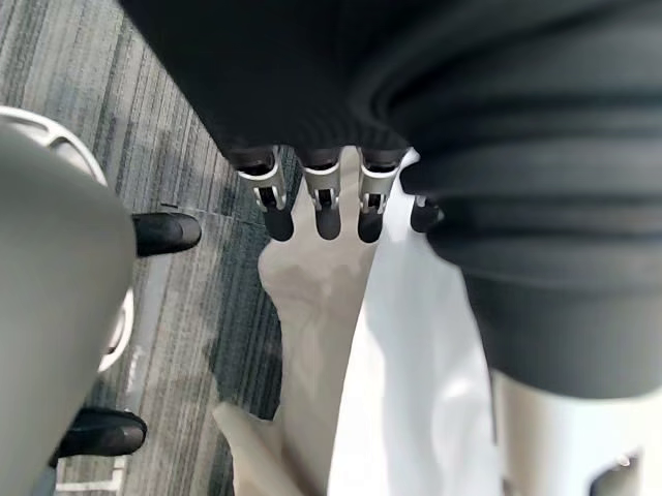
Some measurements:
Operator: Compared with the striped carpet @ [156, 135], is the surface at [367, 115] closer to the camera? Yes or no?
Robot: yes
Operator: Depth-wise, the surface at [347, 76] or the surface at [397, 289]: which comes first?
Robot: the surface at [347, 76]
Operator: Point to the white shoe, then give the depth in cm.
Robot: not in the image
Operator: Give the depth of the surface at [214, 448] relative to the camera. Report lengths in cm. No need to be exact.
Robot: around 58 cm
